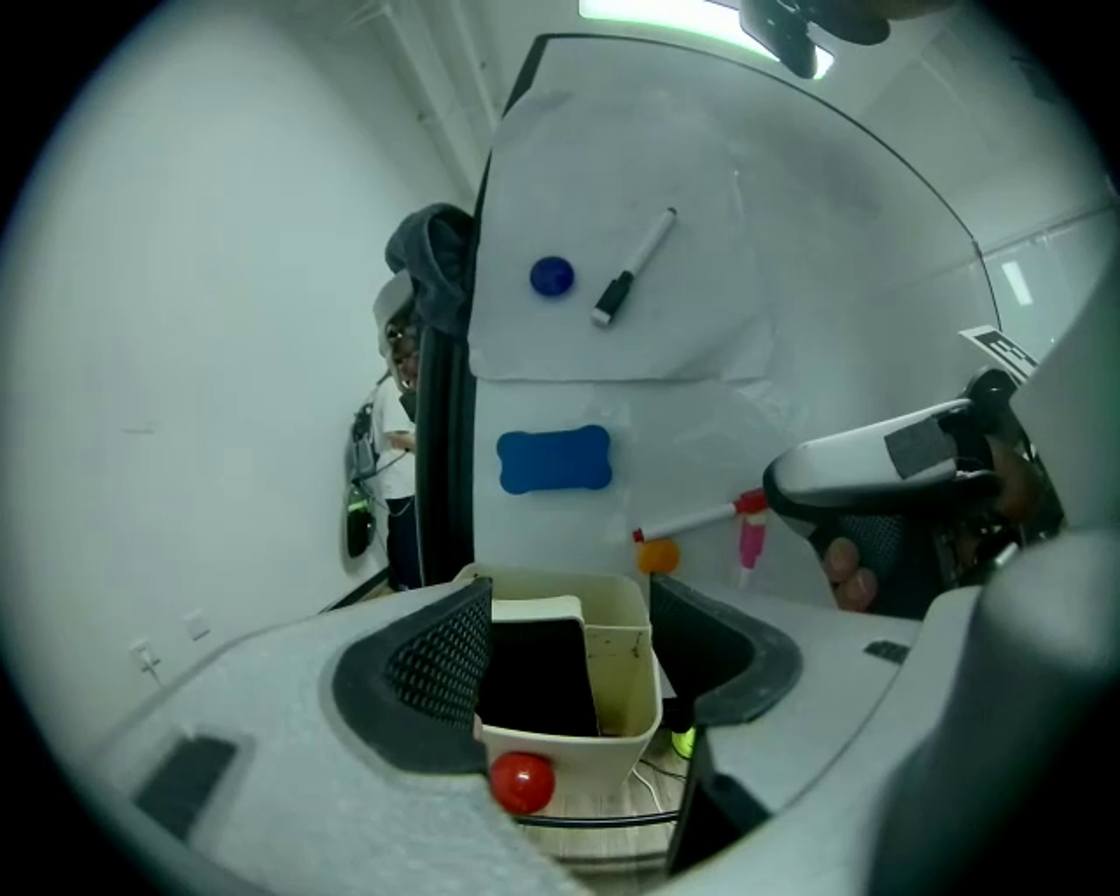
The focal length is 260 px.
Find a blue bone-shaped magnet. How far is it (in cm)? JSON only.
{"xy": [555, 461], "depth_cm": 16.0}
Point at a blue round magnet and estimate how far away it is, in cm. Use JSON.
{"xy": [552, 277], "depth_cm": 15.7}
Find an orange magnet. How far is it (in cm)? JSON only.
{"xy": [655, 553], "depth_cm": 16.6}
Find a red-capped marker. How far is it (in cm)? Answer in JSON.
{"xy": [700, 517], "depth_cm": 16.5}
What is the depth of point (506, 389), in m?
0.170
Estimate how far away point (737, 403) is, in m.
0.164
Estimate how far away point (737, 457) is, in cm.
16.6
